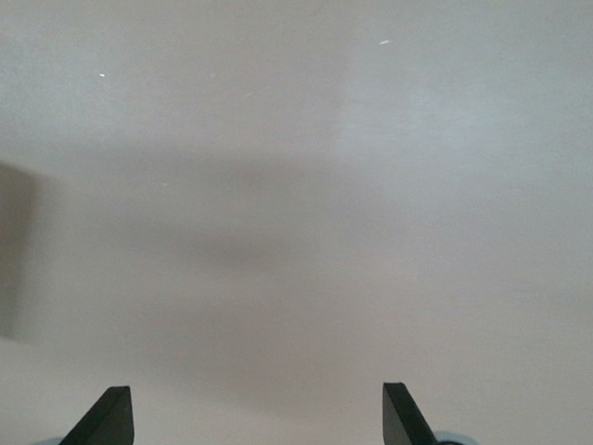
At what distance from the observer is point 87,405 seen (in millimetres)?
610

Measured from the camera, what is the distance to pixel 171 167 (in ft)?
1.73

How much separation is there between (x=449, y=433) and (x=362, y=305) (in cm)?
20.9

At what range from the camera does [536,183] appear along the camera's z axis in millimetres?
482

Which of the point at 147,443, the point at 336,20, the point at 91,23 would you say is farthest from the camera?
the point at 147,443

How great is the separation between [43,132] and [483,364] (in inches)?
24.80

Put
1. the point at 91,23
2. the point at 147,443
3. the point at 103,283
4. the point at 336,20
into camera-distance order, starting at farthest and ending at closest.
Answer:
the point at 147,443
the point at 103,283
the point at 91,23
the point at 336,20

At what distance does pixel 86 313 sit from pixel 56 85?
0.30m

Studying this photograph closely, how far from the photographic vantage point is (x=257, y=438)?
58.7 cm

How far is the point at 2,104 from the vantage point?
537mm

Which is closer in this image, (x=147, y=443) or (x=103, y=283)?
(x=103, y=283)

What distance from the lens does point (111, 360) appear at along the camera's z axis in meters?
0.59

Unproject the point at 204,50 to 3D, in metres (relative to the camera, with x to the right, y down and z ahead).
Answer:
(-0.108, -0.200, 0.497)

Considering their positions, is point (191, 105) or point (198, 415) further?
point (198, 415)

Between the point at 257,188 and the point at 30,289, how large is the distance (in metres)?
0.36

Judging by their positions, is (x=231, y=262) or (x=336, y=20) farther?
(x=231, y=262)

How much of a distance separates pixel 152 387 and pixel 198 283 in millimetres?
176

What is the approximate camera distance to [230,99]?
0.50 m

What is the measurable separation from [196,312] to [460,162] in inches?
14.86

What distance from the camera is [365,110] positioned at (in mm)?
489

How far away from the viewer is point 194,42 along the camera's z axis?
0.50 meters

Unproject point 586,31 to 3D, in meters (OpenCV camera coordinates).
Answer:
(0.299, -0.197, 0.449)

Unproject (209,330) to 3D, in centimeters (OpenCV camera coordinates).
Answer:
(-11.7, 14.6, 56.4)
